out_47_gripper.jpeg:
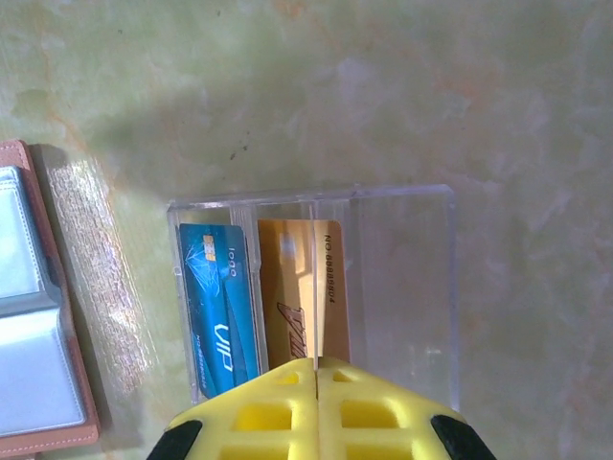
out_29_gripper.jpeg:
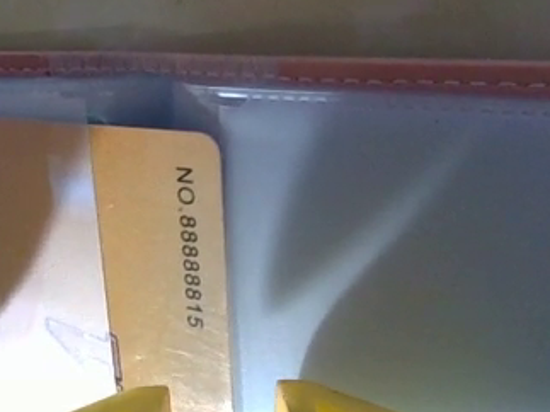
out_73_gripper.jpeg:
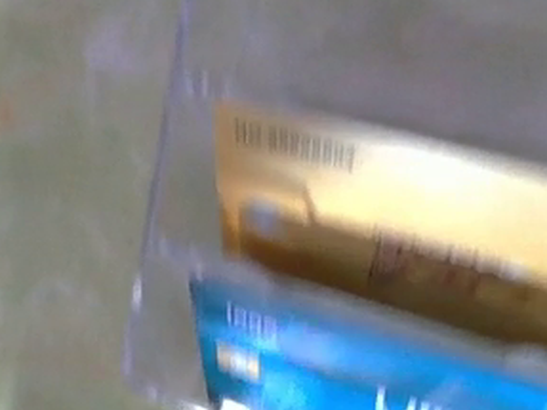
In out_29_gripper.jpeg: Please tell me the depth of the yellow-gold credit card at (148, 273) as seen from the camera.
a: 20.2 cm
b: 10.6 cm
b
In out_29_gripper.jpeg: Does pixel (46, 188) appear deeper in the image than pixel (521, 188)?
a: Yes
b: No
a
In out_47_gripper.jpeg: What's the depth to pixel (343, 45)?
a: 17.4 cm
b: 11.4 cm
a
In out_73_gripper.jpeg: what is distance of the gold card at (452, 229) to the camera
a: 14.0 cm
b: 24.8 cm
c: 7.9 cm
a
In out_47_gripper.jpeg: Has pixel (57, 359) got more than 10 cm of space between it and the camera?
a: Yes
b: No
a
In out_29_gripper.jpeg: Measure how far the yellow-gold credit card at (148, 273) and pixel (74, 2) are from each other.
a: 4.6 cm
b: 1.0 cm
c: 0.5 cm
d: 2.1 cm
a
